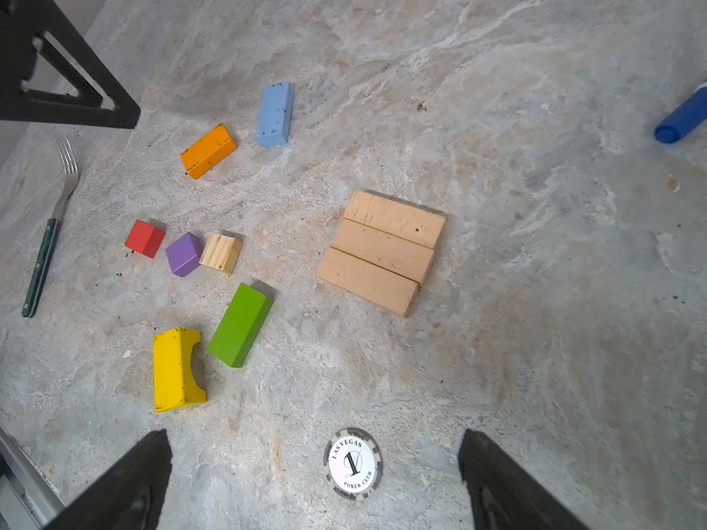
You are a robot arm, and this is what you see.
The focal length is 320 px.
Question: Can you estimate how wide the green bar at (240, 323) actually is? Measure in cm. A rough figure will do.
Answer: About 3cm, judging by the image.

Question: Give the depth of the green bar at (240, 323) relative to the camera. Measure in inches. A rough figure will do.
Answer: Looks like 10in.

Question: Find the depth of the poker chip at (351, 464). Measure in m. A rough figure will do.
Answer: Close to 0.22m.

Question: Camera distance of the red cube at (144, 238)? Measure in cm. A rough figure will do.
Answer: Somewhere near 33cm.

